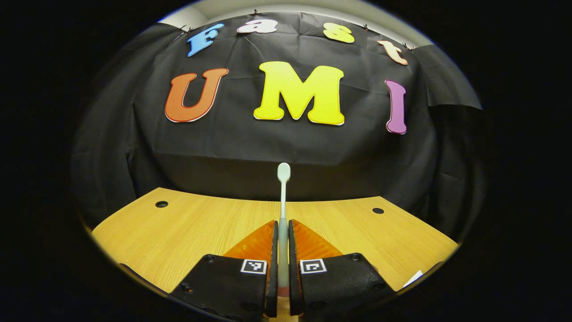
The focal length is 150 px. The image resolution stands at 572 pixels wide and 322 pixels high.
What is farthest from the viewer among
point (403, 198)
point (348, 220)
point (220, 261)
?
point (403, 198)

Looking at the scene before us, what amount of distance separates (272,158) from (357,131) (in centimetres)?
34.0

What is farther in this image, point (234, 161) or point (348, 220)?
point (234, 161)

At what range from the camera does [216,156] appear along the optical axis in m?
0.457

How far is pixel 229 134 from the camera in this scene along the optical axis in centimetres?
45.6

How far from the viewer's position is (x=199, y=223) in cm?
30.7

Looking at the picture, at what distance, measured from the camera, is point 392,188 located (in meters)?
0.552

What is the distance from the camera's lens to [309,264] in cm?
6.2

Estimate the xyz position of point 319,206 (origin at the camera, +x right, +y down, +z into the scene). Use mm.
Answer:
(129, 171, 490)

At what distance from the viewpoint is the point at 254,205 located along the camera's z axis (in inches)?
18.26

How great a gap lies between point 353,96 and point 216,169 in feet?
1.998

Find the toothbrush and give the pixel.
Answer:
[283,197]

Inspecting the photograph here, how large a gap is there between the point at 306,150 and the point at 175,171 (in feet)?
1.705

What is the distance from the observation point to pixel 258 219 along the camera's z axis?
15.11 inches

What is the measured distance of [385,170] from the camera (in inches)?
20.64

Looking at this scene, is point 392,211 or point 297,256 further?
point 392,211

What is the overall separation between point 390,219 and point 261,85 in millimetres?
713

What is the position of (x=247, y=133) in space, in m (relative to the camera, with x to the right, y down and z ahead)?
(-0.125, -0.123, 0.461)
